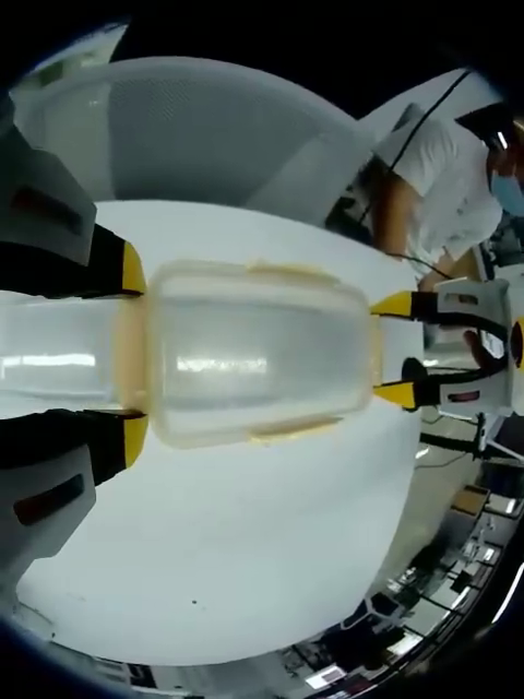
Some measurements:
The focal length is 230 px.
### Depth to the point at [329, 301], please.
21.4cm

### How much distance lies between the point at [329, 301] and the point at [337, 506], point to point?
31.7cm

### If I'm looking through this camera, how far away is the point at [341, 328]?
21.4cm

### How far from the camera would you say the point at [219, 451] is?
23.6cm

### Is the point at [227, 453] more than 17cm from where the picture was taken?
yes

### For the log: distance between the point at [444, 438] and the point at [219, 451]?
68.2cm

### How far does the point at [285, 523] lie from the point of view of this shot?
26.3cm

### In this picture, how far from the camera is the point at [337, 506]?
29.9cm

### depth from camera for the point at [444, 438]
48.8cm

